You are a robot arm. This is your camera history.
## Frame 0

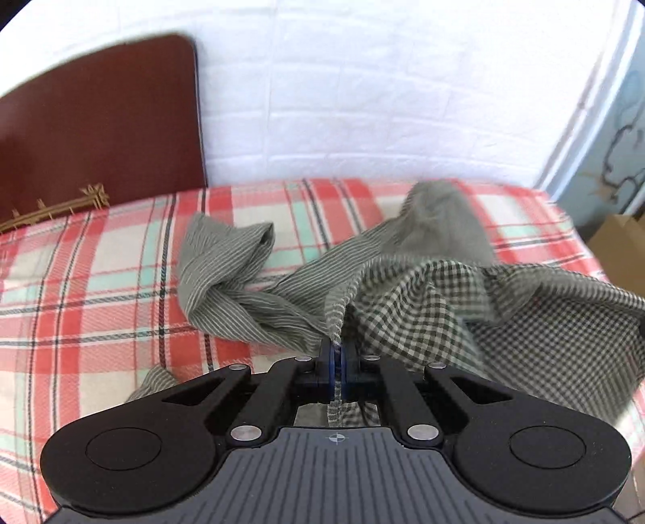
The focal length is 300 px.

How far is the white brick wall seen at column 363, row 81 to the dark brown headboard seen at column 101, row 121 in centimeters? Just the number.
37.1
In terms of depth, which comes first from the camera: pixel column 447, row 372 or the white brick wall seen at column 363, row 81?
pixel column 447, row 372
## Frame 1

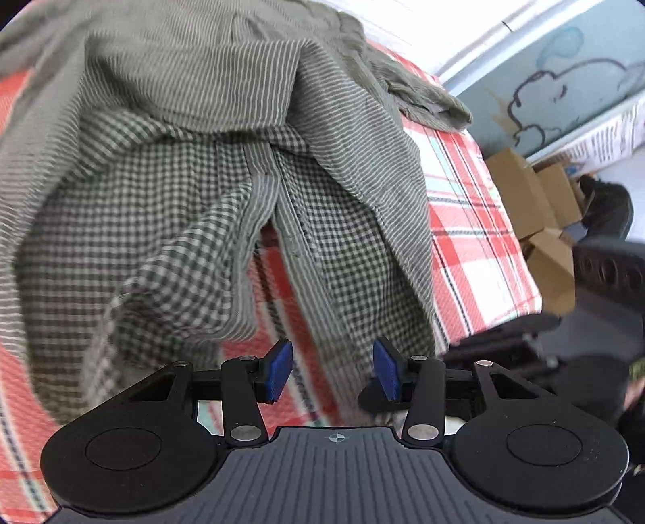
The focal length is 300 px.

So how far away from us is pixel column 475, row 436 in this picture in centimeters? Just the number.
5.4
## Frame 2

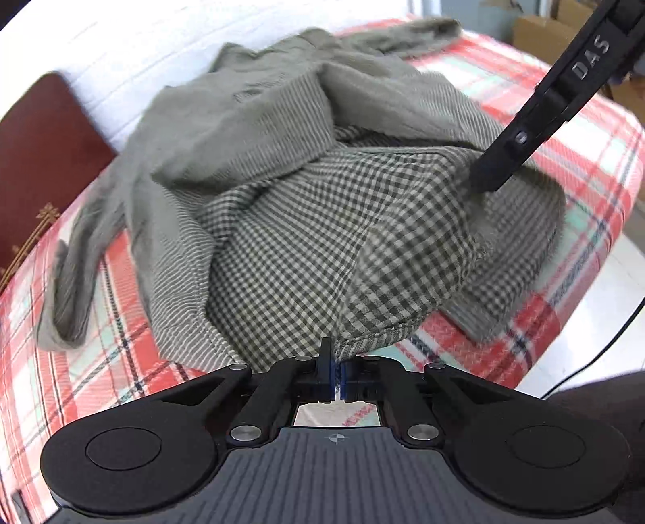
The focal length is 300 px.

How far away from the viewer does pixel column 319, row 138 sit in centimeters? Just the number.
26.2
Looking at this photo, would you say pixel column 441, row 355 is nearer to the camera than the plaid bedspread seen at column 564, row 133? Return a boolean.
True
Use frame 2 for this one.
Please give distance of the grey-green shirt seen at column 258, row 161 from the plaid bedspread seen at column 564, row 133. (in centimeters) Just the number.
38.4
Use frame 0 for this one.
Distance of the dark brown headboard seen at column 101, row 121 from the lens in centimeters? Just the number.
27.2
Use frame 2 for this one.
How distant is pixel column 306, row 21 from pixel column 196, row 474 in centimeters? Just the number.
66.9
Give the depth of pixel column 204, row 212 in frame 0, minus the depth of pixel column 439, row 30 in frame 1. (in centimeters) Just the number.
-9.8
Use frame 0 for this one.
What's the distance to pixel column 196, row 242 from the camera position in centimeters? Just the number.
31.5
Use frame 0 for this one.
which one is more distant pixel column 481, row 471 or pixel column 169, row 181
pixel column 169, row 181
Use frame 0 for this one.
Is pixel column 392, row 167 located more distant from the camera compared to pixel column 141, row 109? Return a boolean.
True
